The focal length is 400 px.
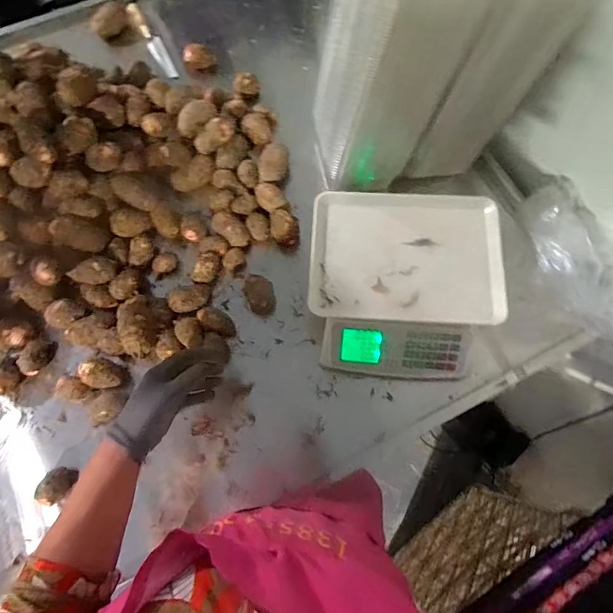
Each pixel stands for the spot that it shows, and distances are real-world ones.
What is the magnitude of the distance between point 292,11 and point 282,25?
50mm

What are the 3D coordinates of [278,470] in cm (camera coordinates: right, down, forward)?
(-4.2, 24.5, 59.6)

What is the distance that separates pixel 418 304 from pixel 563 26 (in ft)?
1.210

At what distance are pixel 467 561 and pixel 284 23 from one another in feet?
4.490

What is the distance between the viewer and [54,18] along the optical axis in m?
0.889

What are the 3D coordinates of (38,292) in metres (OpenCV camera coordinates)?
(-0.422, -0.021, 0.628)

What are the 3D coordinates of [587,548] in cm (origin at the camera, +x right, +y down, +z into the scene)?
(45.1, 38.8, 63.9)

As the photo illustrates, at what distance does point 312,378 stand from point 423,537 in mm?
841

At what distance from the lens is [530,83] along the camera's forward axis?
54.9cm

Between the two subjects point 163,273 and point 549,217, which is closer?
point 549,217

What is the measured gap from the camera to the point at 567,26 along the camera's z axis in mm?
467

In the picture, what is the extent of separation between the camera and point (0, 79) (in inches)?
24.09

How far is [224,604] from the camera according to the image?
0.273 m

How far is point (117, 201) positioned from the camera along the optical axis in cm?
67.3

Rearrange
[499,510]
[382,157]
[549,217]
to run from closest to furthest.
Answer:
[549,217], [382,157], [499,510]

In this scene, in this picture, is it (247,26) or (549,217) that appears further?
(247,26)

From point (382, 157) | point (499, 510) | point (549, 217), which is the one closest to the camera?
point (549, 217)

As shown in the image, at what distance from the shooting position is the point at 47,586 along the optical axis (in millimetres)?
352

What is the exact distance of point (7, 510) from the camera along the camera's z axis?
58.8 centimetres

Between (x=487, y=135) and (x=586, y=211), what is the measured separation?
0.197 meters

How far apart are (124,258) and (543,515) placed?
99.6 cm

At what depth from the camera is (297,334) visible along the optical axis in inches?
25.88

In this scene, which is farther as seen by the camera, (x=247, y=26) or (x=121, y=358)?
(x=247, y=26)
